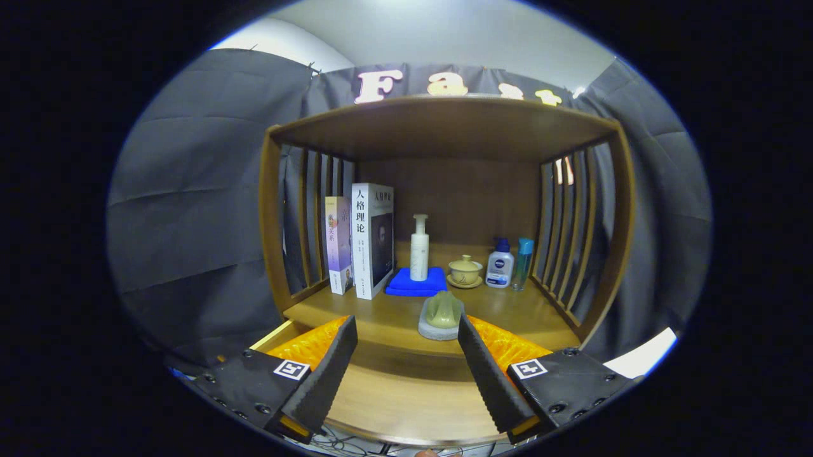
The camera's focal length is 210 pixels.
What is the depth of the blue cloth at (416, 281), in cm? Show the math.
Physical size ≈ 12.7 cm
Opposite edges: (390, 281), (446, 281)
Size in pixels = 446 − 390 = 56 px
Depth = focal length × physical size ÷ size in pixels = 210 × 12.7 ÷ 56 = 47.6 cm
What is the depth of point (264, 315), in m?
0.70
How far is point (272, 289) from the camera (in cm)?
31.3
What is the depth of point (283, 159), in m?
0.78
